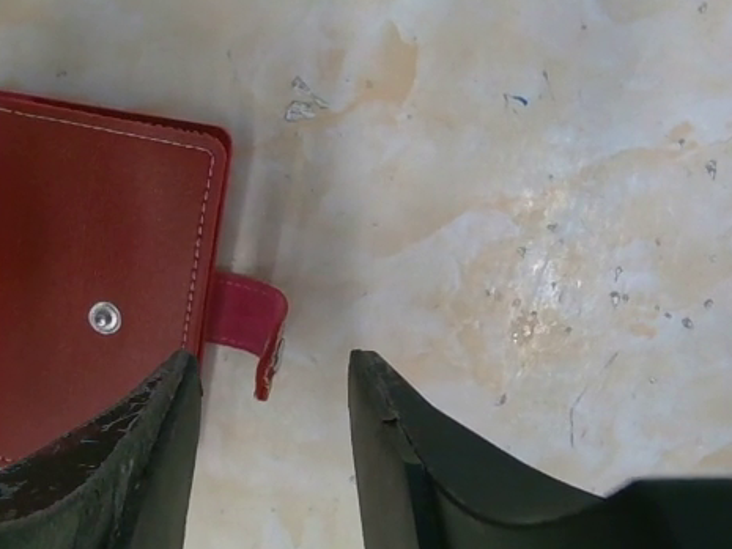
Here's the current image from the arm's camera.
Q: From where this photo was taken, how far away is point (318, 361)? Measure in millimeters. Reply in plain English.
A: In camera coordinates, point (318, 361) has a depth of 201 mm.
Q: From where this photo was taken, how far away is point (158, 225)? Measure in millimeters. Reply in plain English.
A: In camera coordinates, point (158, 225) has a depth of 168 mm.
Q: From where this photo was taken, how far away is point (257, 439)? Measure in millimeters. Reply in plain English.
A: In camera coordinates, point (257, 439) has a depth of 206 mm.
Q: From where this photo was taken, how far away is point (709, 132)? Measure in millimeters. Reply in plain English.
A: In camera coordinates, point (709, 132) has a depth of 187 mm.
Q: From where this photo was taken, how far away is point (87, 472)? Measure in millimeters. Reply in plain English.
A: In camera coordinates, point (87, 472) has a depth of 78 mm.
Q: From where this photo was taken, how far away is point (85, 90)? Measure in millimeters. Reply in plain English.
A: In camera coordinates, point (85, 90) has a depth of 184 mm.
